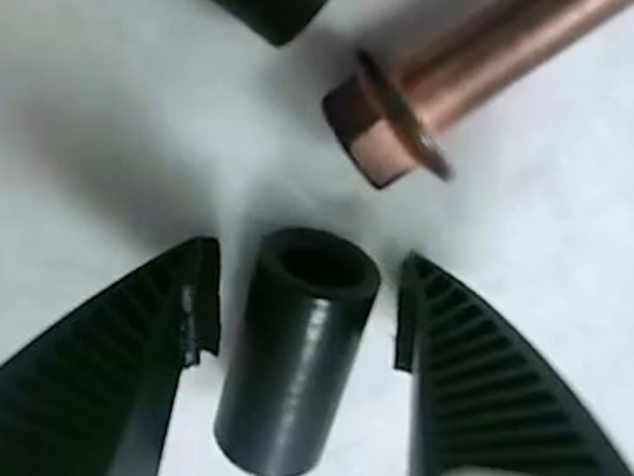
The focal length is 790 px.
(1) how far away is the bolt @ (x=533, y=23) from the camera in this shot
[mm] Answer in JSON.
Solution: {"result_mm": 100}
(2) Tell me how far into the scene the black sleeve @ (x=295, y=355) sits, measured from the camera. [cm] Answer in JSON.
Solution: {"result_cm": 11.8}
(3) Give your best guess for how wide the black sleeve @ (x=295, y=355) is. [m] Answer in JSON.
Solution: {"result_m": 0.018}
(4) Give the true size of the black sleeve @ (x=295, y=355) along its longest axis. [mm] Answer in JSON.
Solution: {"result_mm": 41}
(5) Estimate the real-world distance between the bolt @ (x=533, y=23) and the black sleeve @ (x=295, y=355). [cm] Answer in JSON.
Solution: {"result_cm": 5.8}
